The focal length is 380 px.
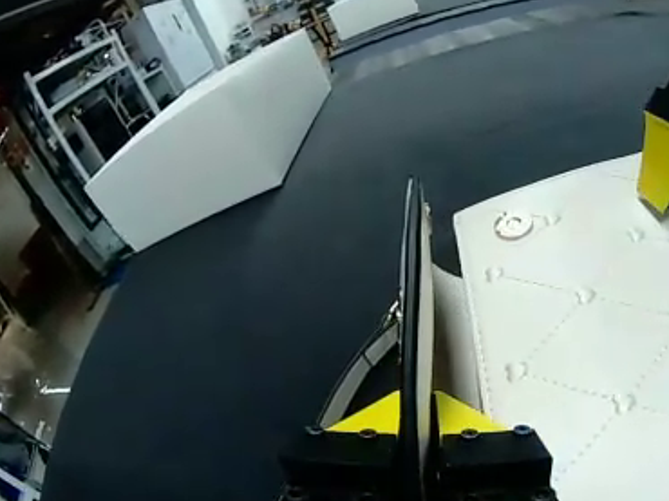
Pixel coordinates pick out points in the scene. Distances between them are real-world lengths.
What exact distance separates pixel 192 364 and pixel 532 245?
0.282 metres

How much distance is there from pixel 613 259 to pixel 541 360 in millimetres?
61

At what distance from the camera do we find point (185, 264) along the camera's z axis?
1.507 feet

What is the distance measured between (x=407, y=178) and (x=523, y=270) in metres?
0.217

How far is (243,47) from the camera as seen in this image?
5.197 m

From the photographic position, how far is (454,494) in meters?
0.065

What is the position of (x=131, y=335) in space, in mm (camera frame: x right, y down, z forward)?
(-250, 97, 407)

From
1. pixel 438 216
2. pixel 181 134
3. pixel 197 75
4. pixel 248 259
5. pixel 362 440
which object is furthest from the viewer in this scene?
pixel 197 75

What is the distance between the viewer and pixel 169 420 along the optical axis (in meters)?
0.273

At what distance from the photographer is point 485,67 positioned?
516 mm

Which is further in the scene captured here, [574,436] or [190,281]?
[190,281]

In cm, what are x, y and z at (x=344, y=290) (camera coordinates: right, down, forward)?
(0.7, 2.9, 28.5)

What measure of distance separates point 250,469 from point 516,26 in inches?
34.76

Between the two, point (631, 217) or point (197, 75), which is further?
point (197, 75)

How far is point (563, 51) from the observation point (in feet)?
1.510

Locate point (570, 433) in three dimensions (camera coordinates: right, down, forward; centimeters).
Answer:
(7.7, 6.3, 10.0)

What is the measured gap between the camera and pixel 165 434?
0.264m

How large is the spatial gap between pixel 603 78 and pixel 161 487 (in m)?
0.613

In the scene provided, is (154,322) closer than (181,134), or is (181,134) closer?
(154,322)

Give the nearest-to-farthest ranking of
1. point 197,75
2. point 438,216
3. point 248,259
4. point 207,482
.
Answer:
point 207,482 → point 438,216 → point 248,259 → point 197,75

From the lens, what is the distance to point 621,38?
0.425 metres

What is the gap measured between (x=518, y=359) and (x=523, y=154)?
9.46 inches

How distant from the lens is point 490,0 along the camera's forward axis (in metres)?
1.017
